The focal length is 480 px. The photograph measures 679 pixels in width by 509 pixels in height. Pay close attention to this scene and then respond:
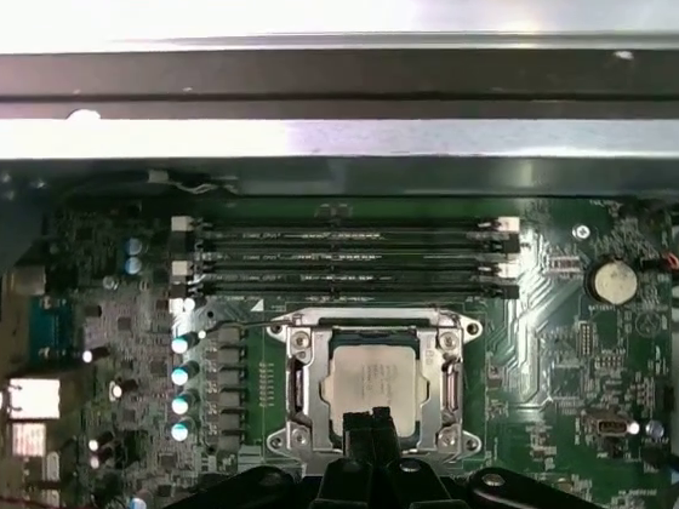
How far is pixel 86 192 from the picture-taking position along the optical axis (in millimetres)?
198

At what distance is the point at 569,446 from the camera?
0.757ft

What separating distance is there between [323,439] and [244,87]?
7.28 inches

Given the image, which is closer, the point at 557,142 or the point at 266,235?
the point at 557,142

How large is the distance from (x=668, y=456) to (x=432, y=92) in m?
0.236

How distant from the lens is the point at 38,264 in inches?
8.35

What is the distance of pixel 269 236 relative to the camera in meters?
0.231

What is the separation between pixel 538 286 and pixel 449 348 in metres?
0.053

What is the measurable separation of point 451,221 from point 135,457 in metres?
0.191

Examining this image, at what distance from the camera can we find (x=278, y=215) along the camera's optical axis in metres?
0.231

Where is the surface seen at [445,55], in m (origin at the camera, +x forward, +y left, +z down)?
(0.081, -0.018, -0.034)

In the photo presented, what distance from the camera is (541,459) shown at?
231 millimetres

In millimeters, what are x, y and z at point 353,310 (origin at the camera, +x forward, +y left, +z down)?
(230, -7, 27)

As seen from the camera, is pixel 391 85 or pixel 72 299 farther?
pixel 72 299

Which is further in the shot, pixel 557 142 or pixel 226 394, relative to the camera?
pixel 226 394

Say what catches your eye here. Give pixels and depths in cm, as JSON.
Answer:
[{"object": "cpu cover", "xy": [298, 377], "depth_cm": 22.9}]

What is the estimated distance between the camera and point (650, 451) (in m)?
0.229

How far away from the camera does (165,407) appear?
0.235m
